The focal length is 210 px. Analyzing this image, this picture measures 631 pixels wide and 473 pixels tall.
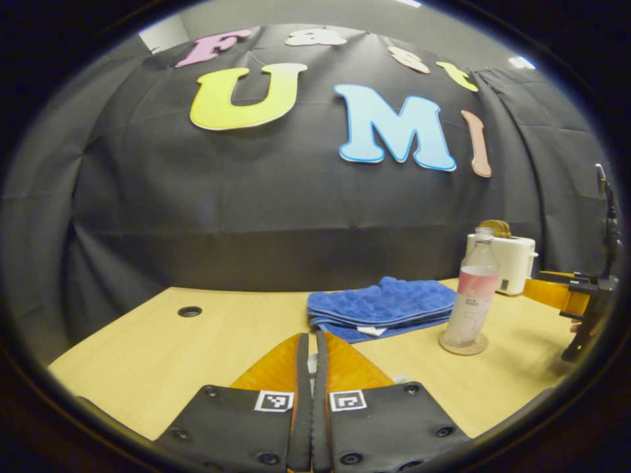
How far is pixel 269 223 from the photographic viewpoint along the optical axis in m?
0.512

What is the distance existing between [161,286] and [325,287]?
49.9 centimetres

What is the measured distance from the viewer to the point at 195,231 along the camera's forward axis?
1.607 ft

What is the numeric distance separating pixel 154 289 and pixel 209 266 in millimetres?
236

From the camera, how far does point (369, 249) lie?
54.8 cm

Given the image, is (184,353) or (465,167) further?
(465,167)

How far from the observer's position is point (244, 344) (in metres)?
0.303

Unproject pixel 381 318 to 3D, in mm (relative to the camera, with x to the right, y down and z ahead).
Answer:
(121, 169, 342)

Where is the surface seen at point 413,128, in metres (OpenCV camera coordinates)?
(0.305, -0.383, 0.524)

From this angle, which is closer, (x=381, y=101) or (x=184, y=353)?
(x=184, y=353)

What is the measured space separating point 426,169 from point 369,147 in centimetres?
19.2

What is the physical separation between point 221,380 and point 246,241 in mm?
378

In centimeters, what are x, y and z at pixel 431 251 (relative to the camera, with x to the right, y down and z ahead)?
(34.9, 5.1, 56.4)

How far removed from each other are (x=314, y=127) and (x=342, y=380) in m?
0.594

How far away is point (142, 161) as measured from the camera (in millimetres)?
418

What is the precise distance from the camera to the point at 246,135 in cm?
48.3

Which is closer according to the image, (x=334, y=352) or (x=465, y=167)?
(x=334, y=352)

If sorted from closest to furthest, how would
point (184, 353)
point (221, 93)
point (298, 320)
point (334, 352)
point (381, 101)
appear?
point (334, 352), point (184, 353), point (298, 320), point (221, 93), point (381, 101)

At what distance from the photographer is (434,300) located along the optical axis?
0.359 metres

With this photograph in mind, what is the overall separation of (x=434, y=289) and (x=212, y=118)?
0.762 meters

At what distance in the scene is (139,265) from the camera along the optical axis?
47.0 cm

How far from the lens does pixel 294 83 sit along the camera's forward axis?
1.565 feet

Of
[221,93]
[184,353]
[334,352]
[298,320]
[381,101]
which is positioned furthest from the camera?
[381,101]
